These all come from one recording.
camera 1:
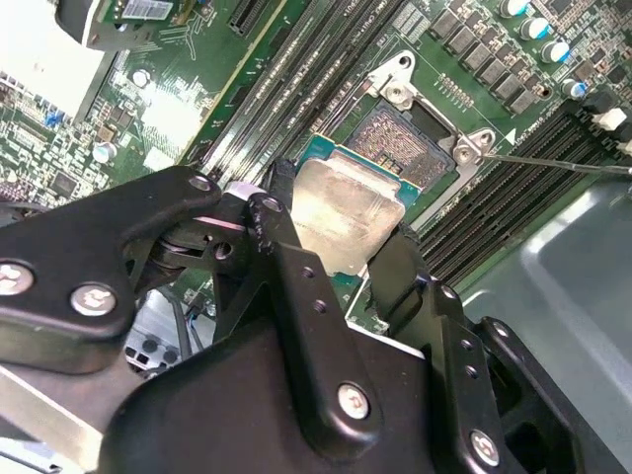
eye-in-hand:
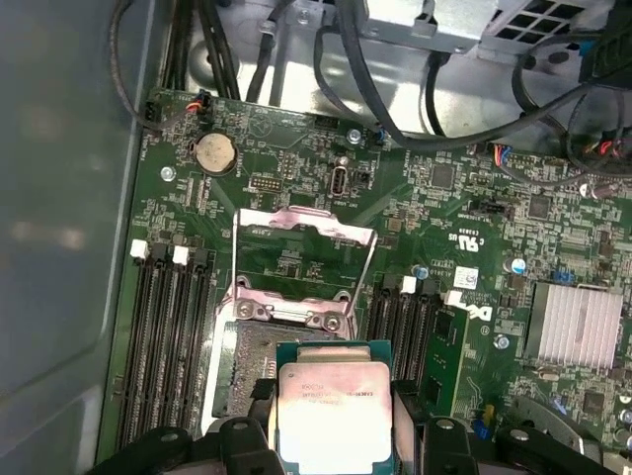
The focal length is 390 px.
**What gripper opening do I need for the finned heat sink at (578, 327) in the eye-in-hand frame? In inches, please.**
1.9

